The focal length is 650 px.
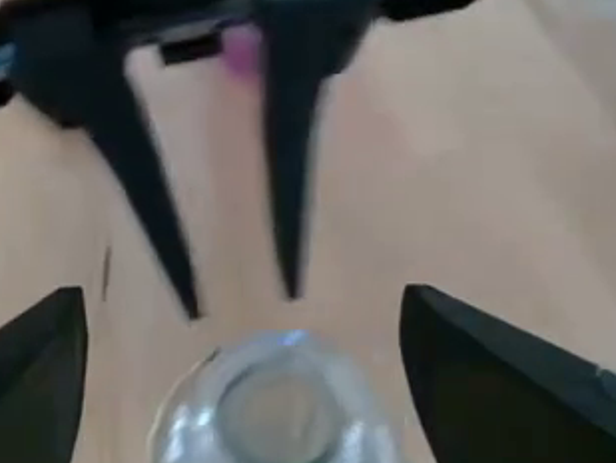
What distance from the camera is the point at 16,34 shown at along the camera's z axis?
0.154m

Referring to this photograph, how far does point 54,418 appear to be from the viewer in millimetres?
79

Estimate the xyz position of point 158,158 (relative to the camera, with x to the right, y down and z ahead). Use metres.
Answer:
(-0.039, -0.019, 0.165)

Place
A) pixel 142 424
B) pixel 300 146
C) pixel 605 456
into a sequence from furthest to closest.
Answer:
pixel 142 424 → pixel 300 146 → pixel 605 456

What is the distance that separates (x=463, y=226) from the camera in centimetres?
28.5

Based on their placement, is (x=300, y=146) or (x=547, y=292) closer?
(x=300, y=146)

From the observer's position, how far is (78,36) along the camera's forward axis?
15.5 centimetres

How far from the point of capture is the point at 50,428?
78 mm

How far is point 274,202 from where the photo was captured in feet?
0.565

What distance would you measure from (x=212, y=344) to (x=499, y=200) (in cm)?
13.8

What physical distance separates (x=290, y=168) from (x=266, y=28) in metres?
0.036

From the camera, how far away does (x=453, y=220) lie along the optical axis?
28.6cm

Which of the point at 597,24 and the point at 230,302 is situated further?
the point at 597,24

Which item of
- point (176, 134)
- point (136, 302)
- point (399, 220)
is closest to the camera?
point (136, 302)

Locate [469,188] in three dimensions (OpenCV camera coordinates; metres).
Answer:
(0.067, -0.019, 0.298)

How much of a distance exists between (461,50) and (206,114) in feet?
0.457

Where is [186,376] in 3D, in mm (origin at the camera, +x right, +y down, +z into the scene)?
(-44, 52, 234)

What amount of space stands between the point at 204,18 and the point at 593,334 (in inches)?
7.07

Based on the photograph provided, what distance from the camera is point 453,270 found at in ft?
0.888

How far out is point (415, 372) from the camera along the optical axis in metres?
0.106

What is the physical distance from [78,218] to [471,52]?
0.219 metres

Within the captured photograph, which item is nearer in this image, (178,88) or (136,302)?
(136,302)

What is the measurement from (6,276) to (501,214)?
0.208 metres
